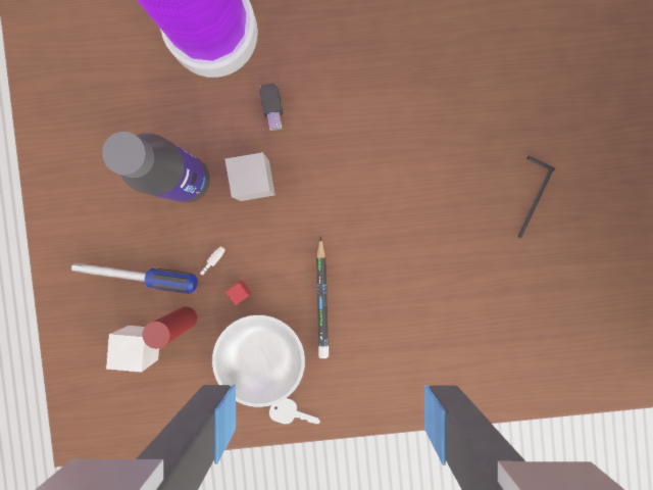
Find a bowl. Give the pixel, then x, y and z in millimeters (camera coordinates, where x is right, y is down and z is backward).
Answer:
(259, 360), at (-68, 117, -355)

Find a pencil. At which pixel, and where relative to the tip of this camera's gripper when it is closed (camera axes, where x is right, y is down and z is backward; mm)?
[321, 301], offset (-6, -14, -197)

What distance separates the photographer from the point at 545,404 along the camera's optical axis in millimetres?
361

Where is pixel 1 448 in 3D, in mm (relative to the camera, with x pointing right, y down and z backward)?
(-1179, 738, -1270)

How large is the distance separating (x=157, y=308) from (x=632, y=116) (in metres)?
0.520

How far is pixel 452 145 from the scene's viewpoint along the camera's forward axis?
35.5cm

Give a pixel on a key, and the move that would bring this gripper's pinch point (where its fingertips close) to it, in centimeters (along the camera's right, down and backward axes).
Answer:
(290, 412), offset (-3.8, 10.1, -20.5)

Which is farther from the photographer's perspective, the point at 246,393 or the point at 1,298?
the point at 1,298

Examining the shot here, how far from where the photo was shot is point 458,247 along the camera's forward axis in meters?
0.357

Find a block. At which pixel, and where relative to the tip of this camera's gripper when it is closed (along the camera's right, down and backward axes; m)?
[239,292], offset (-0.086, -0.024, -0.189)

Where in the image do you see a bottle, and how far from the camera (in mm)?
(156, 166), 262 mm

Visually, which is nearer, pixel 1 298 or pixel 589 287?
pixel 589 287

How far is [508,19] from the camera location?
352 millimetres

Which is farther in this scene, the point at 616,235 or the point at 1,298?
the point at 1,298

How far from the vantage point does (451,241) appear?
0.357 meters

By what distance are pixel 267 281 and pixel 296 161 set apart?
0.125 metres

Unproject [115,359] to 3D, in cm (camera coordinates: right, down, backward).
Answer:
(-19.6, 10.7, -32.6)

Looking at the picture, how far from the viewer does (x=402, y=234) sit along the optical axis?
1.170 feet

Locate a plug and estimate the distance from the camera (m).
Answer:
[213, 258], 0.349 m

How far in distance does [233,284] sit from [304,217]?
0.326 ft

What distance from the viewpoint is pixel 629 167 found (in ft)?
1.167

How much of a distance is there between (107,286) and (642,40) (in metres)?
0.595

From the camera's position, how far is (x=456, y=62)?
35.3 centimetres
